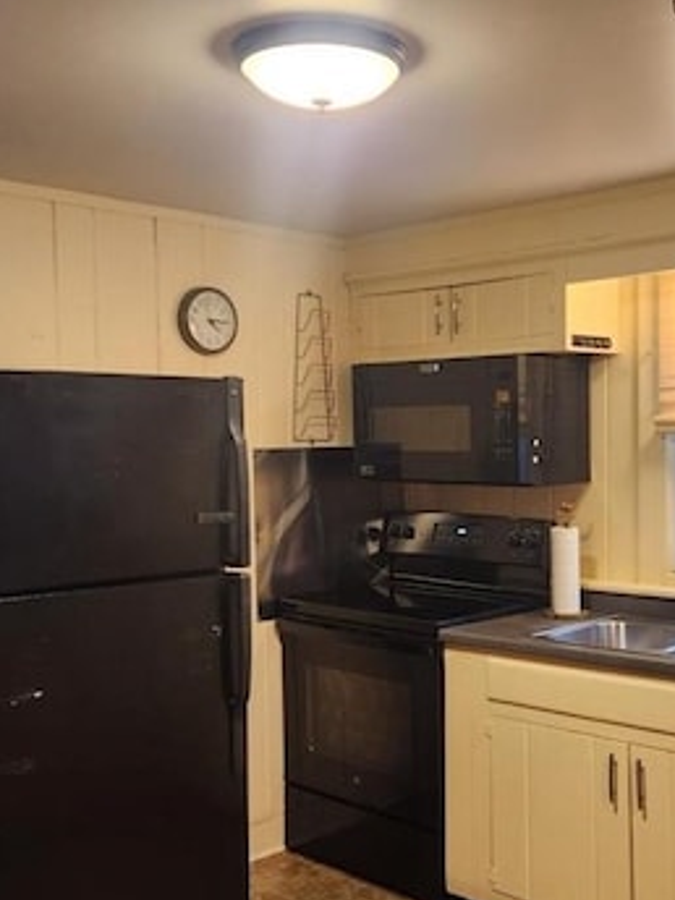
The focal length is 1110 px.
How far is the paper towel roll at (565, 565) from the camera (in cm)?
362.3
